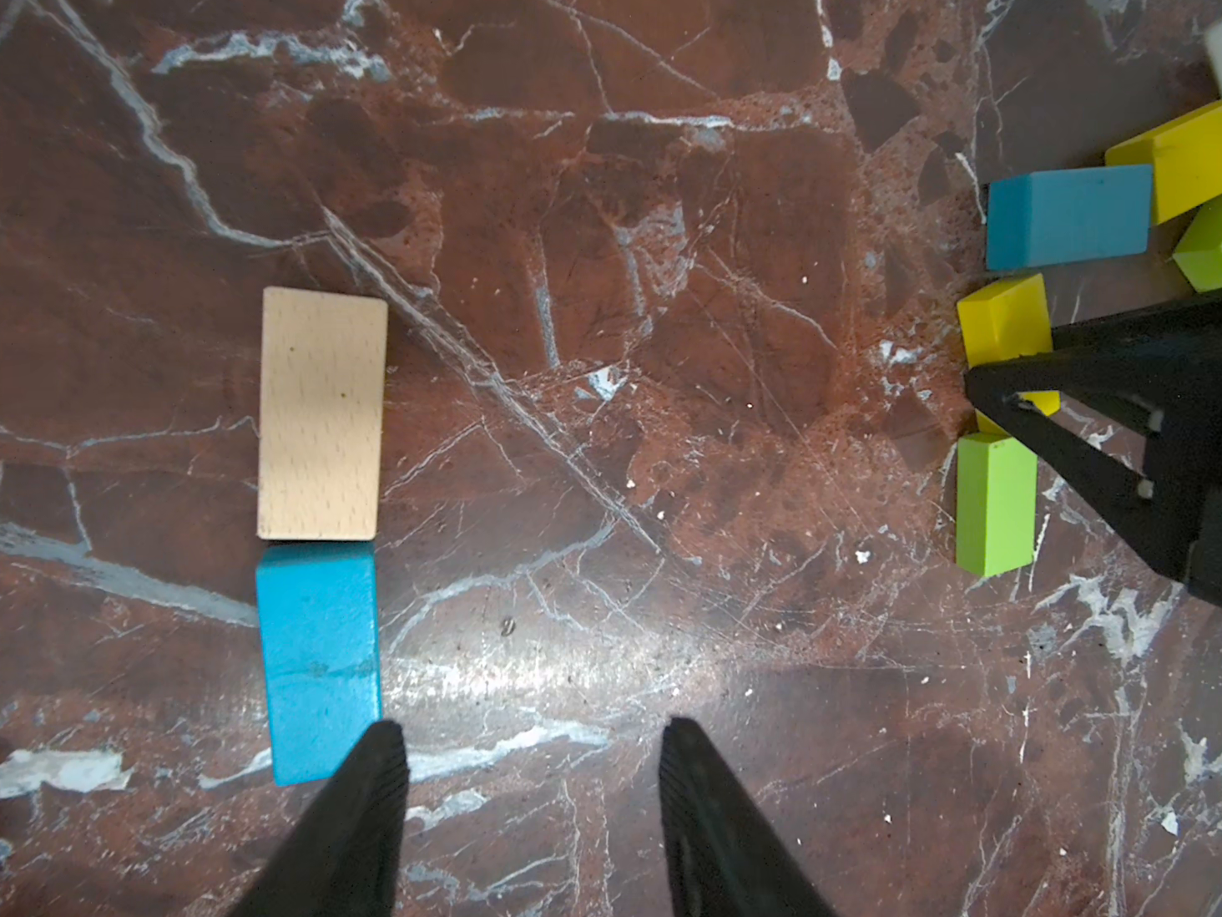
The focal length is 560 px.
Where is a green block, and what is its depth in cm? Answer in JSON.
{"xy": [996, 514], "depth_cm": 21.1}
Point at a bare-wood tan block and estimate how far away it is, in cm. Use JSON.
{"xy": [322, 386], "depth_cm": 14.1}
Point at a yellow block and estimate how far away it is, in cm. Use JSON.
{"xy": [1196, 149], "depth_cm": 20.9}
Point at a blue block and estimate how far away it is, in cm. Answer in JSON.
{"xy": [1067, 215], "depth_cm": 19.7}
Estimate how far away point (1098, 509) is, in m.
0.18
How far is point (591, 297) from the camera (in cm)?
17.2
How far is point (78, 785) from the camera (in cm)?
15.4
